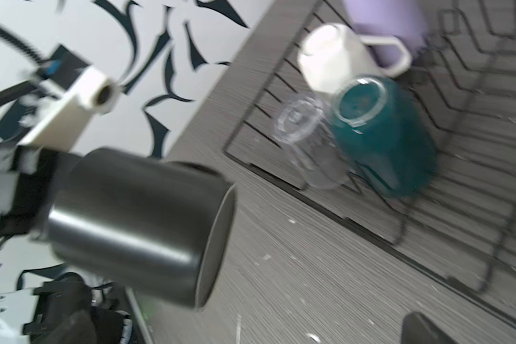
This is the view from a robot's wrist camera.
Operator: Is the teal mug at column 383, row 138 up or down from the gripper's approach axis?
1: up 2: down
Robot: 2
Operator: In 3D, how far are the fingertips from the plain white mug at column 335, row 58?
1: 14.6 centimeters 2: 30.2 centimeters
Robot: 2
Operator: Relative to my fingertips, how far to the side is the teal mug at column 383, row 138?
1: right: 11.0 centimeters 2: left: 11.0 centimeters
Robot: 1
